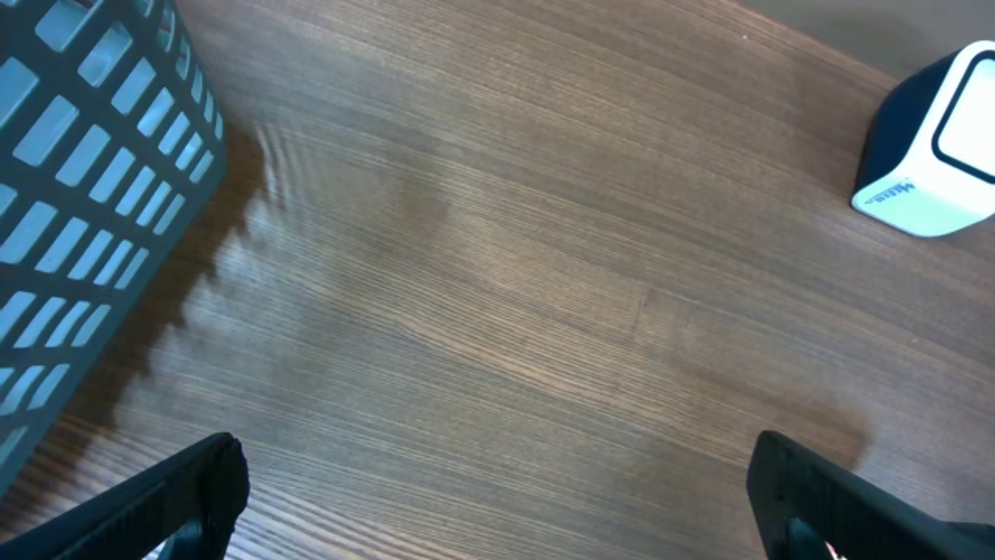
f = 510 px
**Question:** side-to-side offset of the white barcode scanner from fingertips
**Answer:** Right 31.9 cm.

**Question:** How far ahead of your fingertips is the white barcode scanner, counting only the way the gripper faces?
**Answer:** 30.1 cm.

